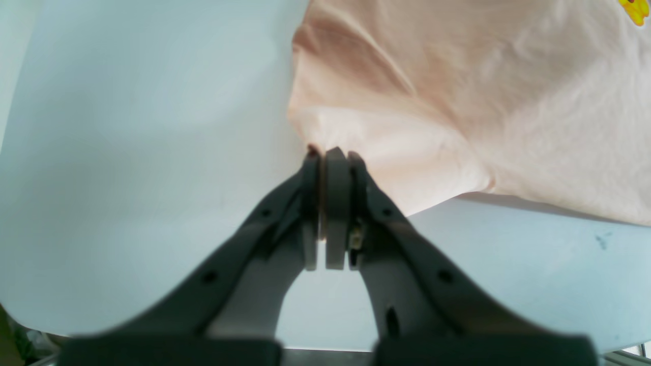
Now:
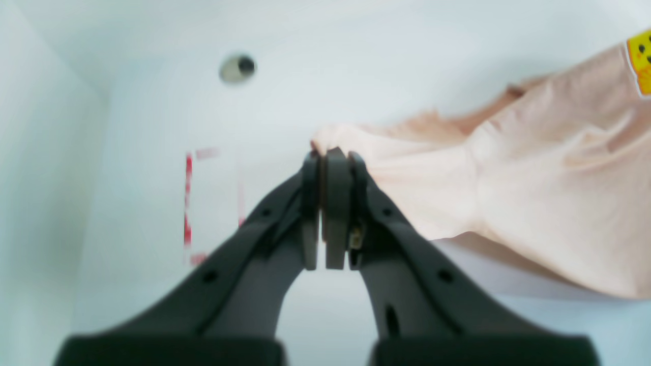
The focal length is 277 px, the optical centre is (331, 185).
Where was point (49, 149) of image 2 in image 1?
out of view
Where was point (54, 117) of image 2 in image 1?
out of view
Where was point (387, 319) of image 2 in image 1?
on the gripper
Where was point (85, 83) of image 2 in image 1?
out of view
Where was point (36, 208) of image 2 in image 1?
out of view
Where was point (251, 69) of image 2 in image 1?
out of view
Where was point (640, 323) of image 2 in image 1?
out of view
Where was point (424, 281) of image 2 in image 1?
on the gripper
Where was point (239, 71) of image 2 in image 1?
out of view
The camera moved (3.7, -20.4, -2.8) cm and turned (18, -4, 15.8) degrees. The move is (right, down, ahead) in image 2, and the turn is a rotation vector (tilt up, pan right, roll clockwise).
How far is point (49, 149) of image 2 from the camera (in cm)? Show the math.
Match in image 1: out of view, so can't triangulate
Depth ≈ 54.0 cm
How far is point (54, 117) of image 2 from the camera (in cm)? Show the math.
Match in image 1: out of view, so can't triangulate
Depth ≈ 55.9 cm
